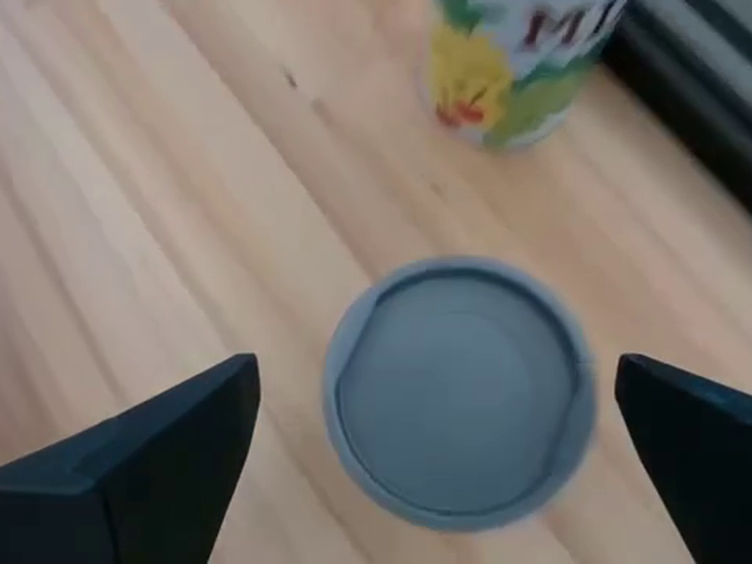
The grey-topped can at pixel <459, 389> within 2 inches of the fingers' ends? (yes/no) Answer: Yes.
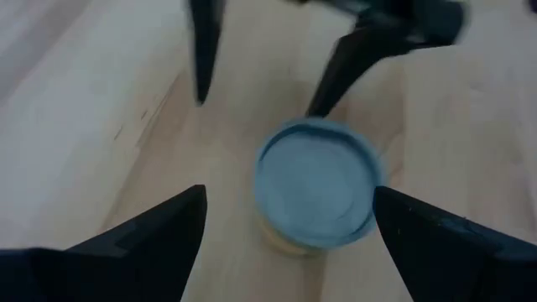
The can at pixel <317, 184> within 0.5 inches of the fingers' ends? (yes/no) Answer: No.
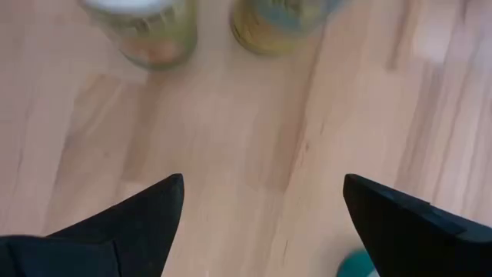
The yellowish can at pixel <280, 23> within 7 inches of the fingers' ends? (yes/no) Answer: Yes.
